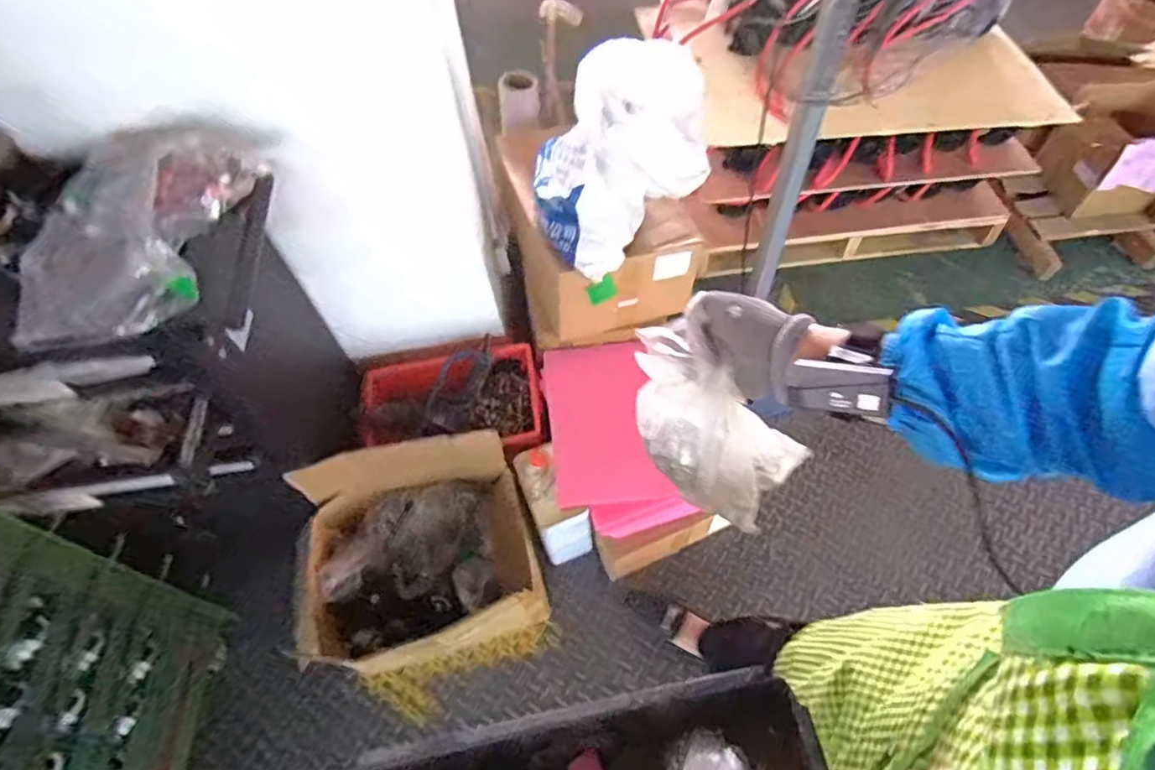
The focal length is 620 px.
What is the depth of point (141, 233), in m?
0.769
